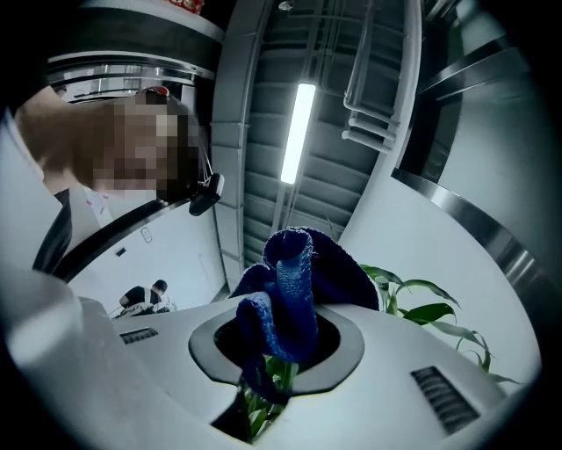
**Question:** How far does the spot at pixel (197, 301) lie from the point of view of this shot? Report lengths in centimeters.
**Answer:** 312.9 centimeters

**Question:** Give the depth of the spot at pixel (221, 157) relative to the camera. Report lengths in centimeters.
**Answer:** 181.7 centimeters

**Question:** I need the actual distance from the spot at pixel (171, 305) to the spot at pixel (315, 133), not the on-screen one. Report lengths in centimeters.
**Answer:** 395.1 centimeters

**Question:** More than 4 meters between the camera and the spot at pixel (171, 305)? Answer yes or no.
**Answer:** No

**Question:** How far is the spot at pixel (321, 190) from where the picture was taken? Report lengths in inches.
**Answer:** 76.0 inches

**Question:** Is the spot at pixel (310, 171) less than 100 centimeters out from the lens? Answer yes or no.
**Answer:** No

